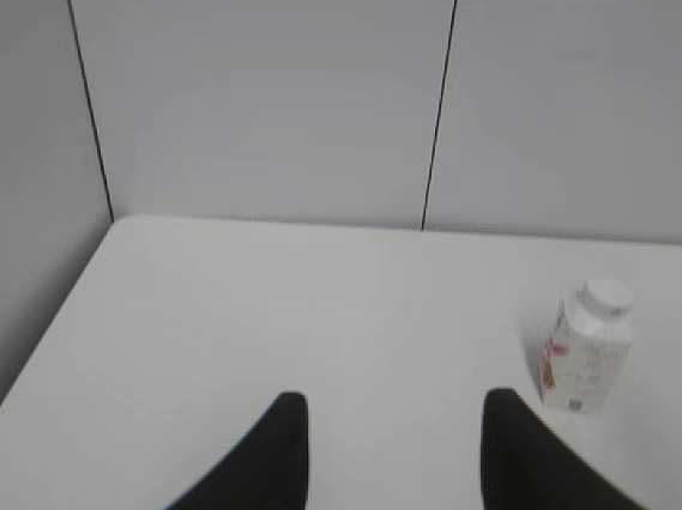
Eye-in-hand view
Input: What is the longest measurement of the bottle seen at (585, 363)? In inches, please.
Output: 4.4 in
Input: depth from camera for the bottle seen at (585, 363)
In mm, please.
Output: 455 mm
